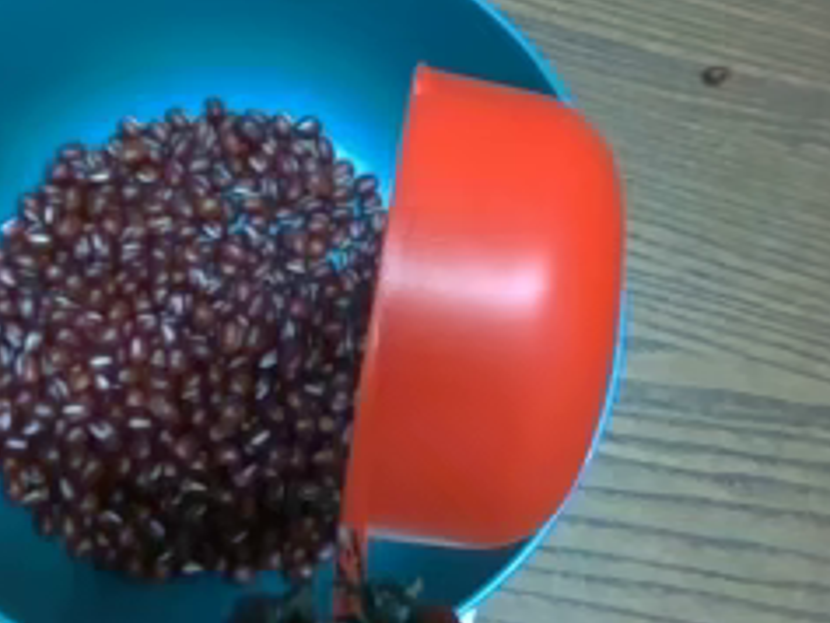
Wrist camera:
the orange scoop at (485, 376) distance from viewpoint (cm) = 12.7
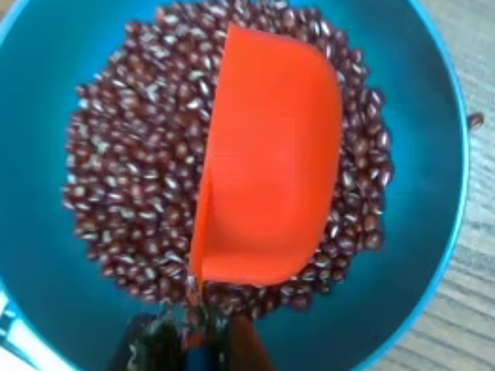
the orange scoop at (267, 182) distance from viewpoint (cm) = 12.6
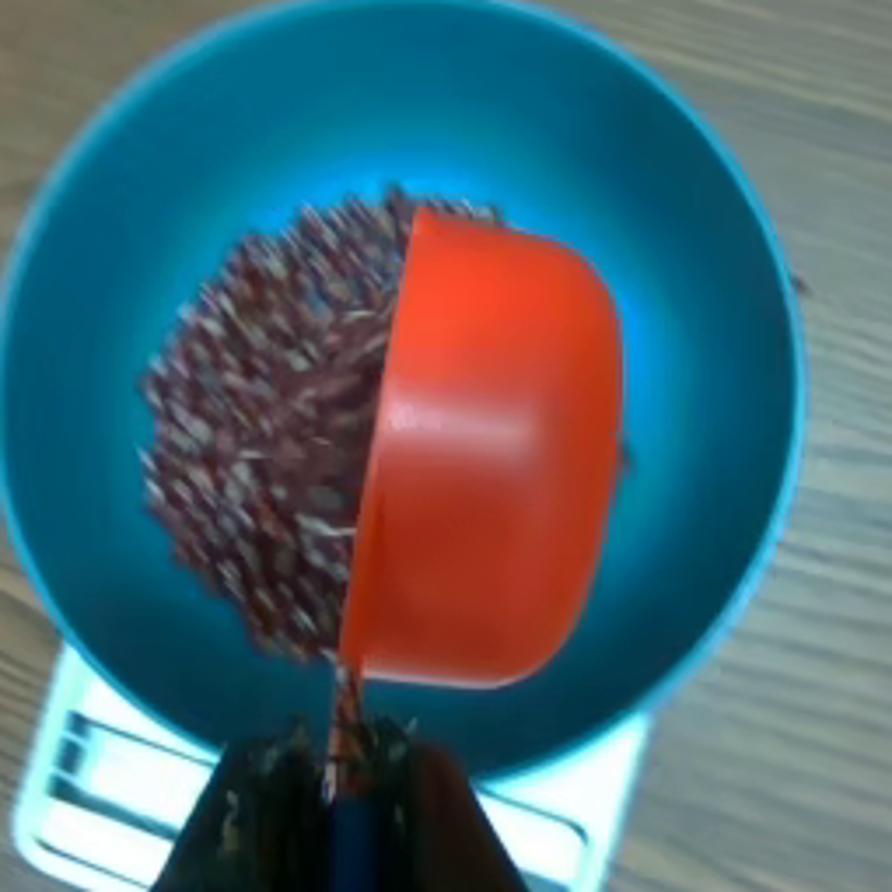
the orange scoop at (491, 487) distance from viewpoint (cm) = 12.8
